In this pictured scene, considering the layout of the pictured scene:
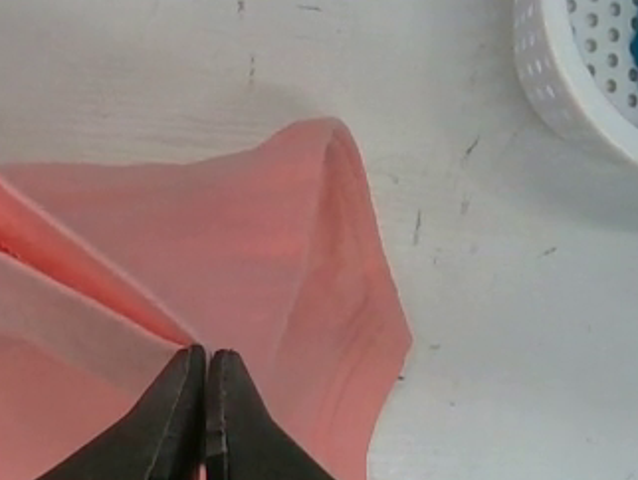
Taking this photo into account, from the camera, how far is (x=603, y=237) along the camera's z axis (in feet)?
1.235

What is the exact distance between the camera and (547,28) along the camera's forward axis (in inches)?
11.19

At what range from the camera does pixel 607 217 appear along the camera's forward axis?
37.7 cm

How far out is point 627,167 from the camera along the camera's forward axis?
0.380m

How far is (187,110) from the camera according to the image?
349 millimetres

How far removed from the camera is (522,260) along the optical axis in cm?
37.0

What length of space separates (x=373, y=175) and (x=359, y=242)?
0.104ft

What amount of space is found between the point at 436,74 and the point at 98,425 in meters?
0.219

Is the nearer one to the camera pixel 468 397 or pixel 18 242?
pixel 18 242

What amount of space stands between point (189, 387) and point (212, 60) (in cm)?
25.6

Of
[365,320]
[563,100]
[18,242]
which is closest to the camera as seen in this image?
[18,242]

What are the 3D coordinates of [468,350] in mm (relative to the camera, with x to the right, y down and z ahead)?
(68, 51, 365)

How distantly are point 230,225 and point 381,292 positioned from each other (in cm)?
7.5

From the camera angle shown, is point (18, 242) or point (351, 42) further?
point (351, 42)

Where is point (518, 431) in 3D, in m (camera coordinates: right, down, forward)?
(0.092, 0.089, 0.367)

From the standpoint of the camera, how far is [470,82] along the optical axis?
1.213 ft

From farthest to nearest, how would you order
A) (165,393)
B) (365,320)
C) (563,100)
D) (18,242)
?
(365,320) → (563,100) → (18,242) → (165,393)

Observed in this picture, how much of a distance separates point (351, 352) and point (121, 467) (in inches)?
10.63

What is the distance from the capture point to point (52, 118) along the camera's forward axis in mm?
339

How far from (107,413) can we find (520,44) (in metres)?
0.238

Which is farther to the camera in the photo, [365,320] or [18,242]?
[365,320]

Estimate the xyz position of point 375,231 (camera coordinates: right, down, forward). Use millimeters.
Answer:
(25, -4, 358)

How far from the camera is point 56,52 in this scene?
1.119 feet
